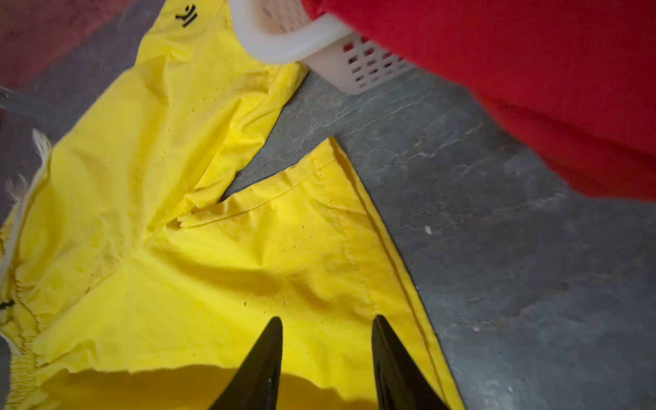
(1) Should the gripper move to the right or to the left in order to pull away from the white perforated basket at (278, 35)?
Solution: Right.
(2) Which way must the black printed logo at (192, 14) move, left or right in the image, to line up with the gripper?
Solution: Right.
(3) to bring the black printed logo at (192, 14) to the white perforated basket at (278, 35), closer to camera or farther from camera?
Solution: Closer.
